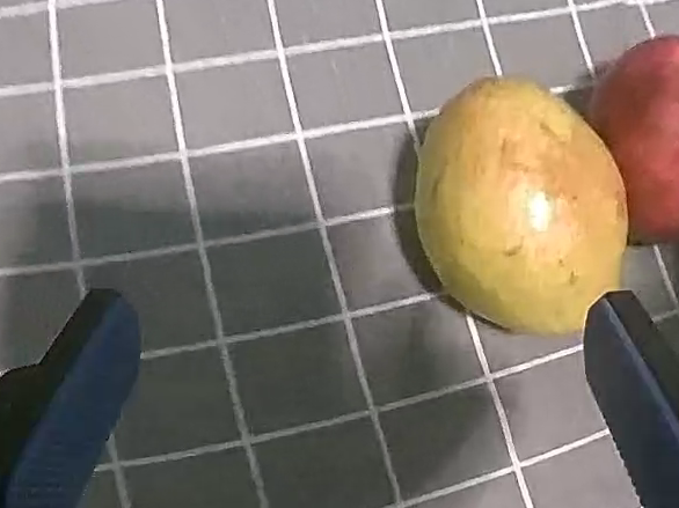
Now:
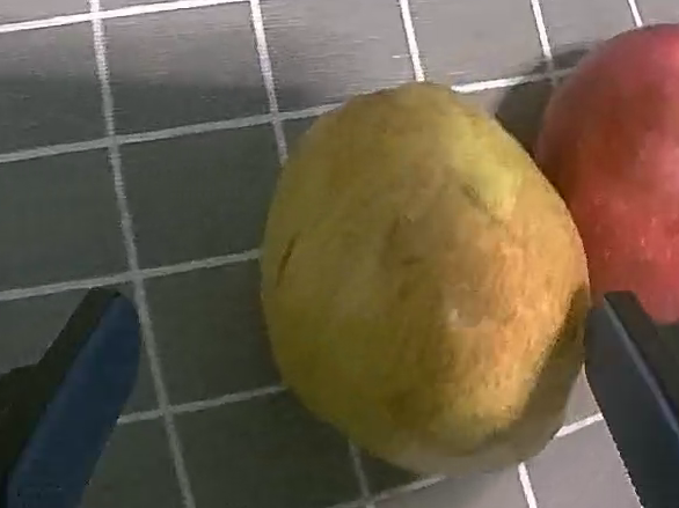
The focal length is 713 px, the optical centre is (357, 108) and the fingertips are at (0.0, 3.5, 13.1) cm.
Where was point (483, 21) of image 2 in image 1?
[544, 49]
